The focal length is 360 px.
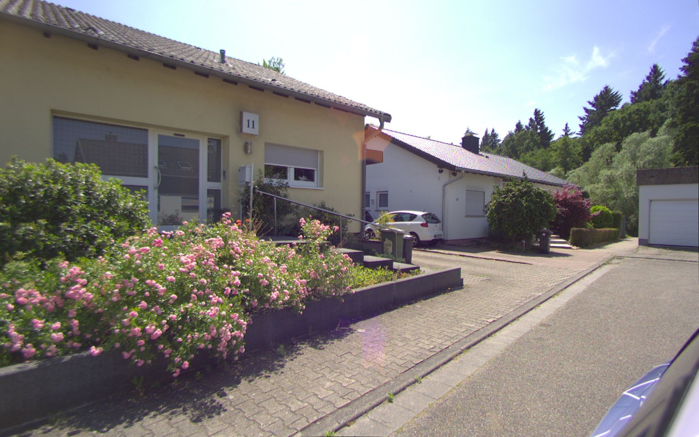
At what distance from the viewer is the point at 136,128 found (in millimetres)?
7016

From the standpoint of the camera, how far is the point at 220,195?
7970 millimetres

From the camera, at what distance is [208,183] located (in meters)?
7.83

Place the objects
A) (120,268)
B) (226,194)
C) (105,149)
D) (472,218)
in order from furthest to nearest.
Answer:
(472,218) → (226,194) → (105,149) → (120,268)

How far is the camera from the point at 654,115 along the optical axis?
2555 inches

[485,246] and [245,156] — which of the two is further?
[485,246]

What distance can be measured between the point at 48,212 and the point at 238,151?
4516mm

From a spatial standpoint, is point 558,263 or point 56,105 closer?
point 56,105

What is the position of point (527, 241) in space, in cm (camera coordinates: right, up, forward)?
(774, -111, 1529)

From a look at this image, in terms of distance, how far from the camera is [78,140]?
6.39 meters

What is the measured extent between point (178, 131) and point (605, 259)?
14.2m

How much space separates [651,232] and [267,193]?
1919cm

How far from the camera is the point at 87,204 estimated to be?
3875 mm

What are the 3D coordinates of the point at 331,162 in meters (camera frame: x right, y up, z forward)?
(-0.34, 1.33, 9.58)

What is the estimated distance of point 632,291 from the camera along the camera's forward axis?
7.40 m

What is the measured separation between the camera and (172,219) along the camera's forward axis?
7.37 metres

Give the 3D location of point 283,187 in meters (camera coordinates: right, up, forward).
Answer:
(-1.44, 0.60, 8.42)

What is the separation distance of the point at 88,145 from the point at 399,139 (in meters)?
14.7

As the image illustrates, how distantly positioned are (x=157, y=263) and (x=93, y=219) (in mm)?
1157

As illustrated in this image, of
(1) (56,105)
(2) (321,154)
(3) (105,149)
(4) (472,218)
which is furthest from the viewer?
(4) (472,218)

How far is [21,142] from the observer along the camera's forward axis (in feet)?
18.4

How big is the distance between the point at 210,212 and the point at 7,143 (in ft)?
11.0

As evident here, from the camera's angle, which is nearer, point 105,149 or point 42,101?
point 42,101
